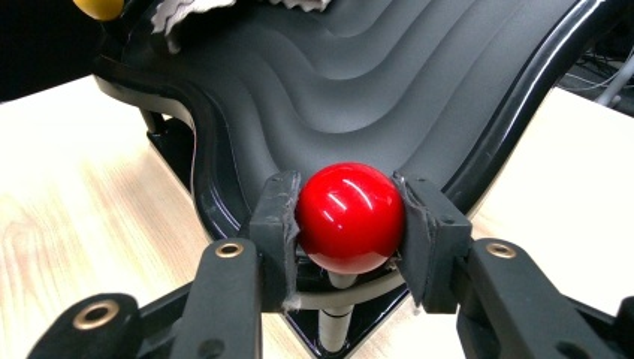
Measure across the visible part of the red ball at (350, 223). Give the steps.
True size ~ 3.1 cm
Edges: (350, 163), (350, 272)
Apparent size = 272 - 163 = 109 px
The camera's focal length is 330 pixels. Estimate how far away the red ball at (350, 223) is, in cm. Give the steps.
Distance from the camera = focal length * true size / apparent size = 330 * 3.1 / 109 = 9.4 cm
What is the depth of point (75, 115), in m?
0.348
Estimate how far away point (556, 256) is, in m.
0.238
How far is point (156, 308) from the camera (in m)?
0.063
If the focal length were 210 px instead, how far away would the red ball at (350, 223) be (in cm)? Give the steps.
Distance from the camera = focal length * true size / apparent size = 210 * 3.1 / 109 = 6.0 cm
